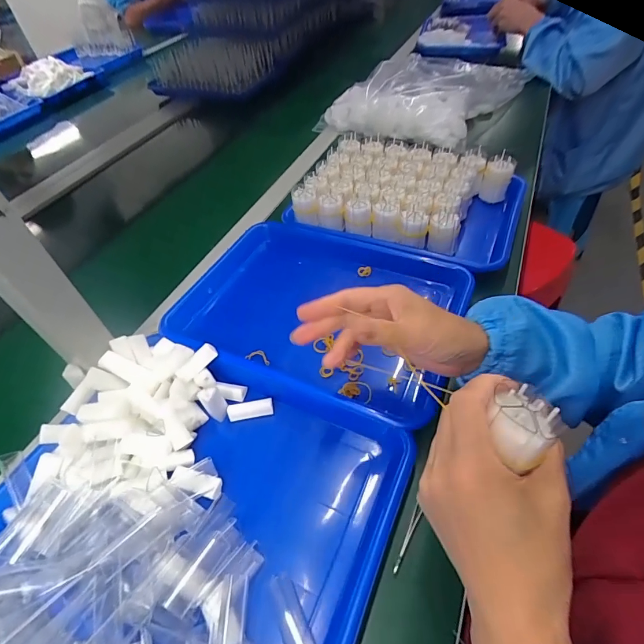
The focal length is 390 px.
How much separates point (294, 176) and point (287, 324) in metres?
0.37

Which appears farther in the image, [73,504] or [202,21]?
[202,21]

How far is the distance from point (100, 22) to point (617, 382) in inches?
72.82

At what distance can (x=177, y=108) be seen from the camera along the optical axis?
109.6 centimetres

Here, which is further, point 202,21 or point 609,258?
point 609,258

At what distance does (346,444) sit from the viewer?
0.38m

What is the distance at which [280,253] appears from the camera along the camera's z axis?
57.4 centimetres

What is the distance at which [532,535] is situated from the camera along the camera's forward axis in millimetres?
201

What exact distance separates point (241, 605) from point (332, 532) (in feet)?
0.30

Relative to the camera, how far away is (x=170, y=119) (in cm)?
109.5

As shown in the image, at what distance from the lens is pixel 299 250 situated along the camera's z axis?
0.57 m

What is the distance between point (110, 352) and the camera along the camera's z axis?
41.5 cm

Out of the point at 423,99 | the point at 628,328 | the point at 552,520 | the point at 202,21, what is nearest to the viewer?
the point at 552,520

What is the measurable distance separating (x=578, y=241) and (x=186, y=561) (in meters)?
1.57

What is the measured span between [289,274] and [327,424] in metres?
0.25

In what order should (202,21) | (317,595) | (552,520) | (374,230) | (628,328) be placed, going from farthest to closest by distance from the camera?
(202,21) > (374,230) > (628,328) > (317,595) > (552,520)

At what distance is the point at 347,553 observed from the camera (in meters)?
0.33

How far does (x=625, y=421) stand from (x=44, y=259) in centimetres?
46.7

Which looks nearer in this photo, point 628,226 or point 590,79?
point 590,79

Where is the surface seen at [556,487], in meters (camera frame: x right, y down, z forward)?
(0.131, 0.092, 0.215)

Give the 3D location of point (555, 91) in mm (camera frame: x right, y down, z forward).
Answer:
(575, -567, 953)

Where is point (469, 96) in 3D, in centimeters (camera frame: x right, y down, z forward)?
(32.1, -48.9, 84.0)

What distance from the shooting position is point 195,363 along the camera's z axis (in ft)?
1.35
